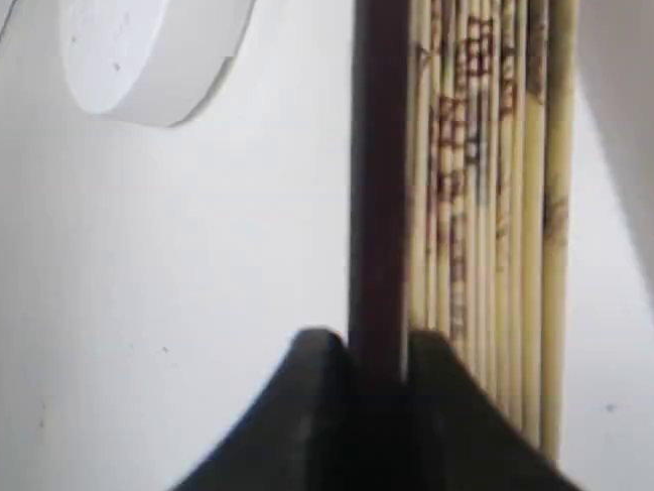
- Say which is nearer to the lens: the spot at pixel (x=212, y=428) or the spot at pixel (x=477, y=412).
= spot at pixel (x=477, y=412)
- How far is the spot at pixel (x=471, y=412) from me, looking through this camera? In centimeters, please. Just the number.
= 9.2
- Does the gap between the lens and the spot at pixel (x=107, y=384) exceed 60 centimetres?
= Nope.
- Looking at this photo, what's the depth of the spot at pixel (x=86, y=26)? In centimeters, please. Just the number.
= 39.0
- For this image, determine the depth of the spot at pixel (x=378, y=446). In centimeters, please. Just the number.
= 10.1
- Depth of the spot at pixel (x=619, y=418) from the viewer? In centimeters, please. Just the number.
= 18.2
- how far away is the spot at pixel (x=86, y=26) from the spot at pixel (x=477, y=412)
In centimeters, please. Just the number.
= 33.9
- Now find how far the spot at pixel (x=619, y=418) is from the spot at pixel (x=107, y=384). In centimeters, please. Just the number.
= 29.6
